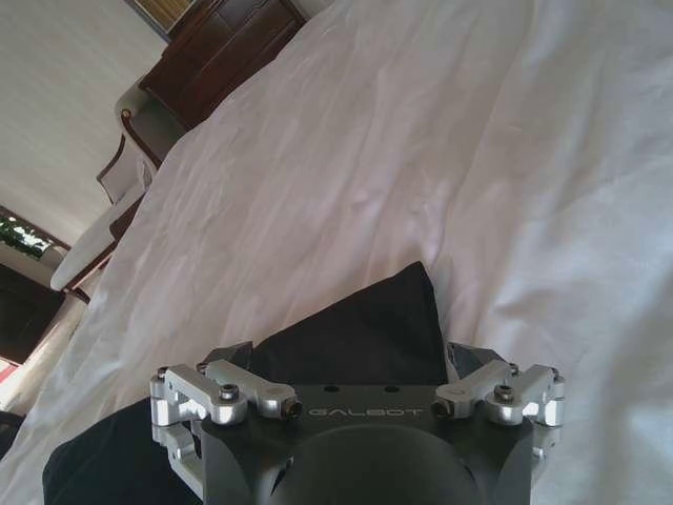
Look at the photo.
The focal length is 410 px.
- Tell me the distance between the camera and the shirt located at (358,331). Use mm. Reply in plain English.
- The shirt located at (358,331) sits about 340 millimeters away.
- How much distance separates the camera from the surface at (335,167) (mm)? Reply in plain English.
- Estimated at 572 millimeters.
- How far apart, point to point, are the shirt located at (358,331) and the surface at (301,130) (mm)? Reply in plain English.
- It comes to 495 millimeters.
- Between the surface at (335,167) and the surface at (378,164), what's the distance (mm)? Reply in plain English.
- About 88 millimeters.
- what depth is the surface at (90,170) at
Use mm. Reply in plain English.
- I'd estimate 3746 millimeters.
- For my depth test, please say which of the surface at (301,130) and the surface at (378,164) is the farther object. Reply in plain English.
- It's the surface at (301,130).
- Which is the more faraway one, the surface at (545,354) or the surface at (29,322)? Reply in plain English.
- Probably the surface at (29,322).
